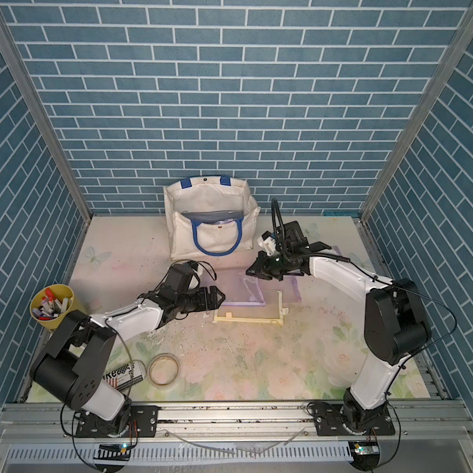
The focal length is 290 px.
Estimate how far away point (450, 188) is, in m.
0.82
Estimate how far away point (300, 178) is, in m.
1.13
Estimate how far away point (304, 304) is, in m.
0.98
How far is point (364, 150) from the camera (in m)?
1.04
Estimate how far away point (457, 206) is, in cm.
79.6
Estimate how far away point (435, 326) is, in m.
0.88
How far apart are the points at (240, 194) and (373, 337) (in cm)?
67.0
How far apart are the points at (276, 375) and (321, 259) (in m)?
0.40
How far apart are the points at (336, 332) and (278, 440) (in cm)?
36.3
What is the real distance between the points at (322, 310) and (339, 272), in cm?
41.3
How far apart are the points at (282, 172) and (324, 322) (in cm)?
56.0
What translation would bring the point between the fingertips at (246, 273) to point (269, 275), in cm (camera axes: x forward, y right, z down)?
-8.1, 5.9, -0.3
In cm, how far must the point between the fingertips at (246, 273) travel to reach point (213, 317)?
17.9
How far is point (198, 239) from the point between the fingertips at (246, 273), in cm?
19.5
